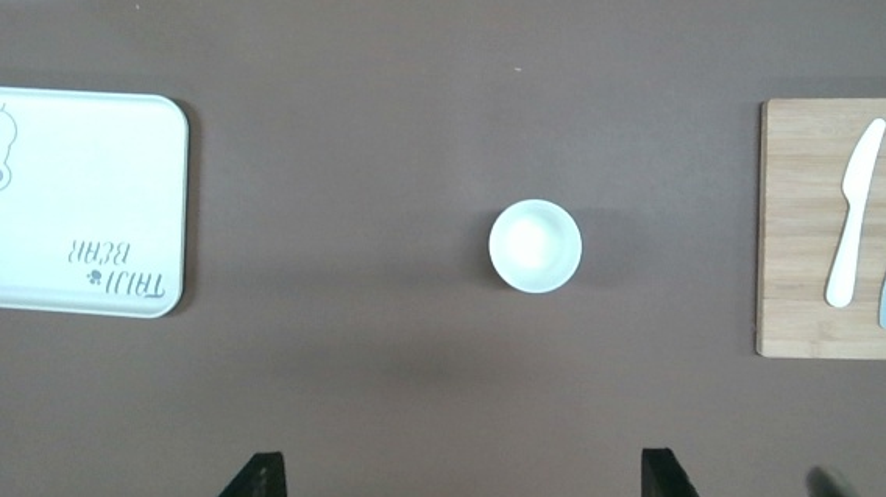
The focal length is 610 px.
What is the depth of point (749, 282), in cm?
56.8
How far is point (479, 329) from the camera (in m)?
0.586
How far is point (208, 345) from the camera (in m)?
0.604
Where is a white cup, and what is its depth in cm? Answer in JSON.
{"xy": [535, 240], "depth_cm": 52.7}
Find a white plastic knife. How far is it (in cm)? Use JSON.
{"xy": [858, 178], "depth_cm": 54.1}
